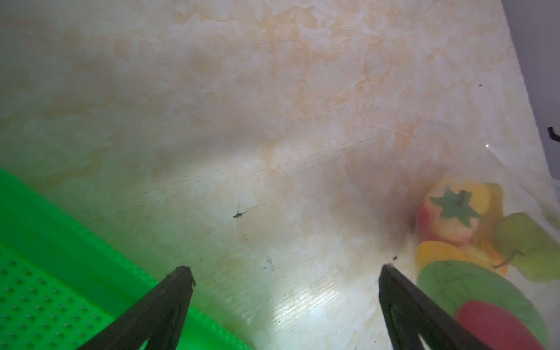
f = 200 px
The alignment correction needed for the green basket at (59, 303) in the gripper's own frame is 17.0 centimetres left and 6.7 centimetres down.
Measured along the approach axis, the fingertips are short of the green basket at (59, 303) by 3.1 centimetres.
